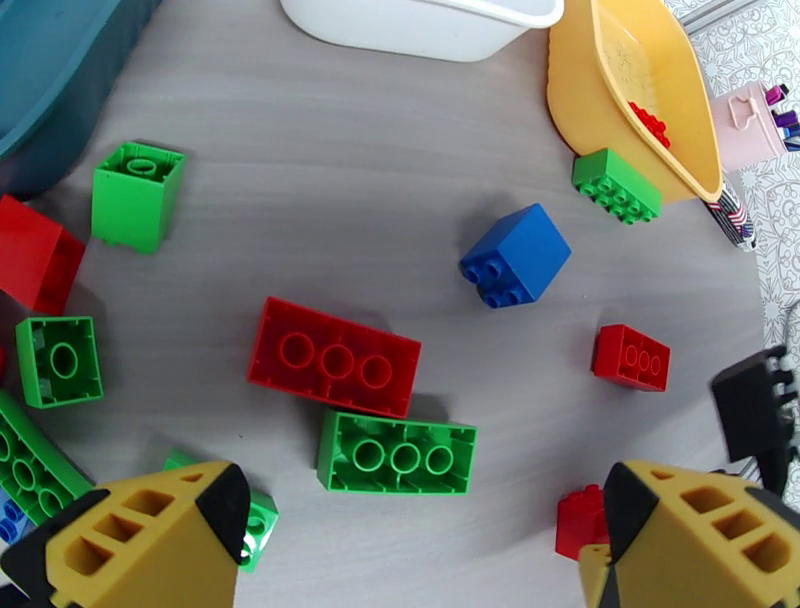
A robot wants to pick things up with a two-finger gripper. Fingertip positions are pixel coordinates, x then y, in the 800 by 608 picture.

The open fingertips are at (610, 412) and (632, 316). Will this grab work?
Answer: Yes

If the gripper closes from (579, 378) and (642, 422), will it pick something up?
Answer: No

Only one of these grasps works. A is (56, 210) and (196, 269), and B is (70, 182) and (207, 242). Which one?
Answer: B

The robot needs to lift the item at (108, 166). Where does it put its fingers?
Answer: [[91, 190], [190, 206]]

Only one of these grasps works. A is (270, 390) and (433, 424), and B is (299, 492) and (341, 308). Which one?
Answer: B

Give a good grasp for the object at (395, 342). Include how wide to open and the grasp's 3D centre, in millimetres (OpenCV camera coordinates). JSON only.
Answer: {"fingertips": [[337, 506], [383, 313]], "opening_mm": 87, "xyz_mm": [-21, 48, 171]}

